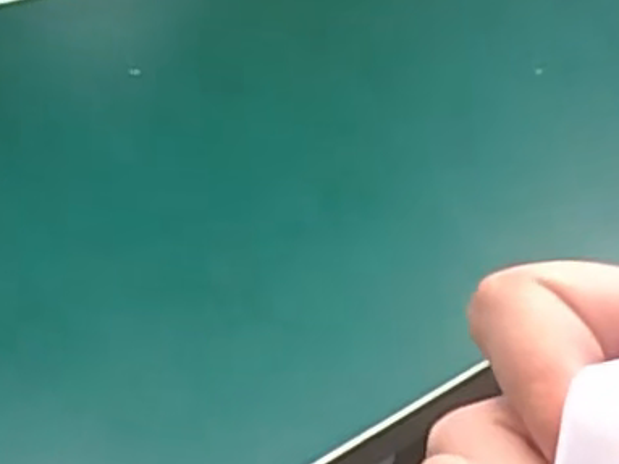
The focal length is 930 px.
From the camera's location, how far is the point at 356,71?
0.598 m

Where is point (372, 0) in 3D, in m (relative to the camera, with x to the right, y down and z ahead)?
(0.040, -0.146, 0.582)

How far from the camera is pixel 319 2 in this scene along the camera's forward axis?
57.2 centimetres

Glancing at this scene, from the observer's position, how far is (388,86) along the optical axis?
605 millimetres

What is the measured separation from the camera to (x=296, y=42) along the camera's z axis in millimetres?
579

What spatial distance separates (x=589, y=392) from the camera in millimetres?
141

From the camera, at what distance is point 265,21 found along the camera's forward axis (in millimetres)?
559

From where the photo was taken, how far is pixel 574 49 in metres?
0.597

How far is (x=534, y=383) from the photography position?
16.2cm

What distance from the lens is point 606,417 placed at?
0.140 m
